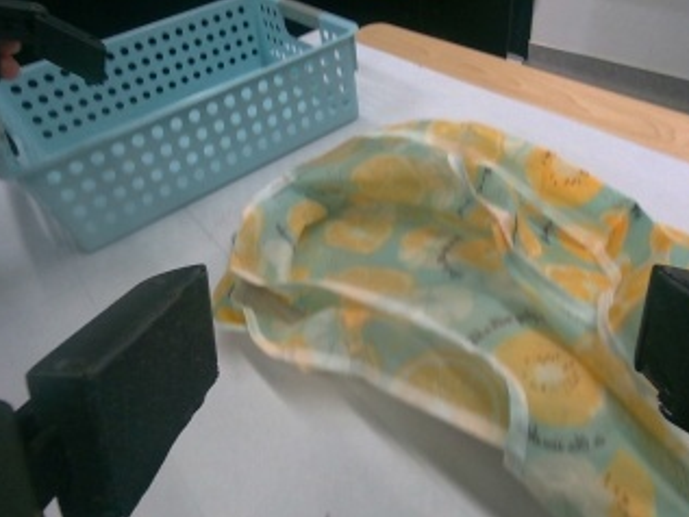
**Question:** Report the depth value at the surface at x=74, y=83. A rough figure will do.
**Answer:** 19in

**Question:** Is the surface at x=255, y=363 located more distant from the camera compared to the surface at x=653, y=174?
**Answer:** No

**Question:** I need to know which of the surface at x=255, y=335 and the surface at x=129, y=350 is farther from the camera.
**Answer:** The surface at x=255, y=335

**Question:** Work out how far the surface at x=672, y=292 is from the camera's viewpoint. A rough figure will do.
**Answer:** 3in

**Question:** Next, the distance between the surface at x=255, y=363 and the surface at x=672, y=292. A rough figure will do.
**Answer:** 9in

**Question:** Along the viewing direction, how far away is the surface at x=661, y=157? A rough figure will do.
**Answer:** 13in

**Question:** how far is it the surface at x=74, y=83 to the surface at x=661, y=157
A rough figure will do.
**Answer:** 21in

